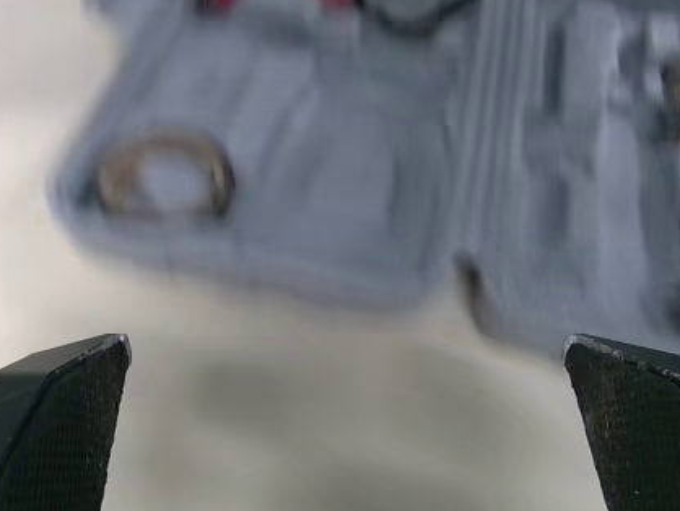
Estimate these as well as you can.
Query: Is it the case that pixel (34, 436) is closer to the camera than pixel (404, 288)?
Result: Yes
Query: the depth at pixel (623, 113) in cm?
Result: 24.1
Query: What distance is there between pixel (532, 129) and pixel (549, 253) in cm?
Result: 5.0
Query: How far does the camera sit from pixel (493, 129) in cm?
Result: 21.9
